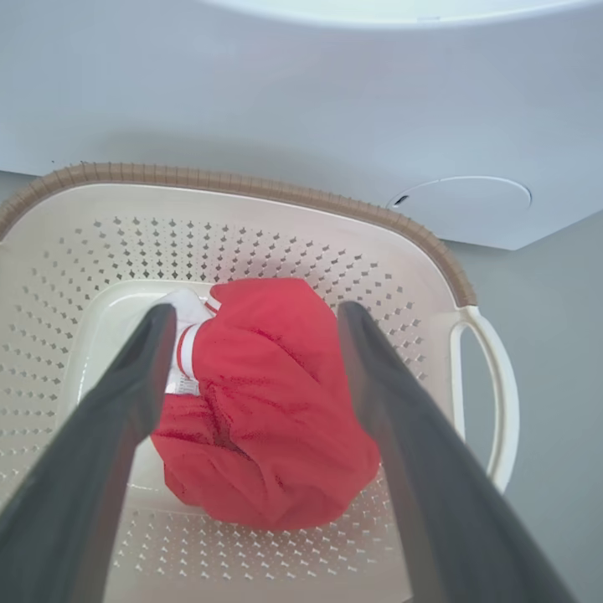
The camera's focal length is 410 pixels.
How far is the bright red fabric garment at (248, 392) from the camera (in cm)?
31.4
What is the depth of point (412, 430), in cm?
6.8
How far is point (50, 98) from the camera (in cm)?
27.0
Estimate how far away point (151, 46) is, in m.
0.22
